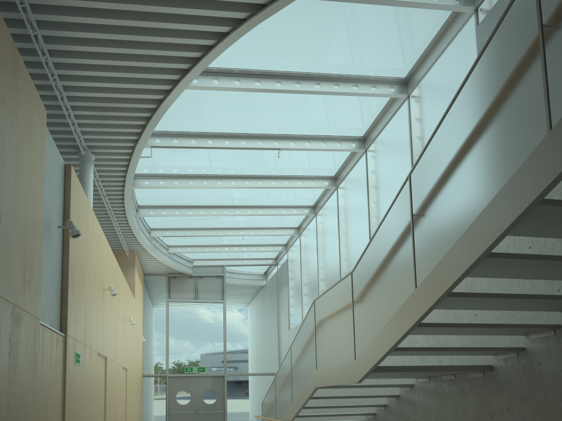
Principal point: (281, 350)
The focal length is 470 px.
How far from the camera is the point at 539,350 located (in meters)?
4.54

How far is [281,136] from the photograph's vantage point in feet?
27.9

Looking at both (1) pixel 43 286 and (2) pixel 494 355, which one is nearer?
(1) pixel 43 286

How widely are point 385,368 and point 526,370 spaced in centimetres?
139

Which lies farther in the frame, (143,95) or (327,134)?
(327,134)

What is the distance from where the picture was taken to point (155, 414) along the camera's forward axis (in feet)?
51.7

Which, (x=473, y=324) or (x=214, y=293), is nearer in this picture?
(x=473, y=324)

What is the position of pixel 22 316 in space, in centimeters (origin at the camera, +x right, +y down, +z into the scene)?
(-214, -28, 386)

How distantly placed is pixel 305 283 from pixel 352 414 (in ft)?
19.3

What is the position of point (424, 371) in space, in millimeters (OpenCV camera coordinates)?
(1554, 233, 5050)

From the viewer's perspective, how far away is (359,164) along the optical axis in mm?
9246

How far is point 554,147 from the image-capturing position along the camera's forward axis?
2357 mm

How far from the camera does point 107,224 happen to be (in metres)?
11.0

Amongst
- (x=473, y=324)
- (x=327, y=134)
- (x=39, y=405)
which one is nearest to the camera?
(x=473, y=324)

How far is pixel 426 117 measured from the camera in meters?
6.71

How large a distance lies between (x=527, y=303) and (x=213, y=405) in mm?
13333

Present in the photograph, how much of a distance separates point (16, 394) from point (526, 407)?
470 centimetres

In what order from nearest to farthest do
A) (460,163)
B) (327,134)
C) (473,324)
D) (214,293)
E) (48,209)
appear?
(460,163)
(473,324)
(48,209)
(327,134)
(214,293)

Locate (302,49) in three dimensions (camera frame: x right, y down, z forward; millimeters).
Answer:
(292, -4054, 6276)

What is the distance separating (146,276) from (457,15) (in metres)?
12.5

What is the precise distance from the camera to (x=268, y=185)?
10.2 meters

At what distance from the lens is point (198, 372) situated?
16152 mm

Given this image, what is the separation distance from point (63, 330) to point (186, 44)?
143 inches
